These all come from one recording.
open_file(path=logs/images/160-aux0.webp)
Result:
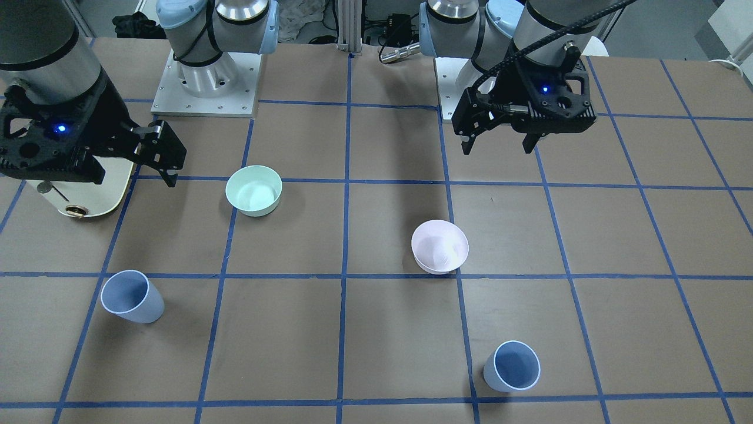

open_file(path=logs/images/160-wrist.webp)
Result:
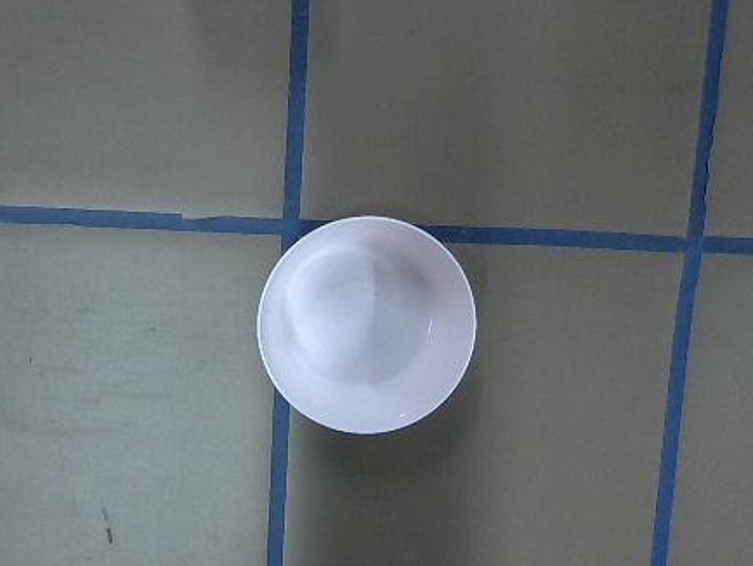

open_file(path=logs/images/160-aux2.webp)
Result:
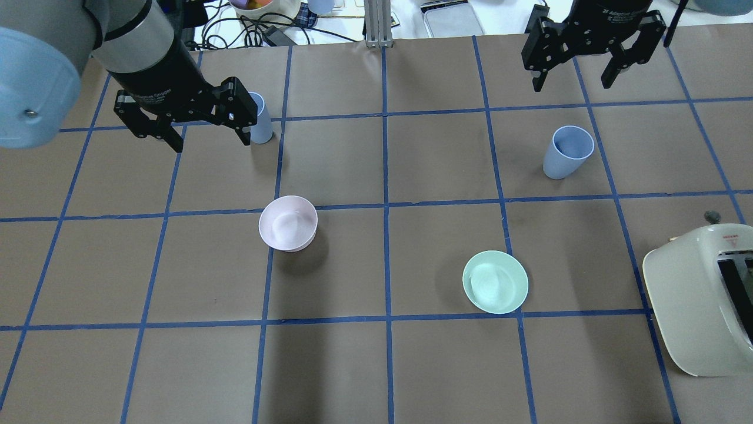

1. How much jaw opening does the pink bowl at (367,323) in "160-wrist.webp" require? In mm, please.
About 120 millimeters.
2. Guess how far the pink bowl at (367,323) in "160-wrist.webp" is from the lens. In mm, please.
About 479 millimeters.
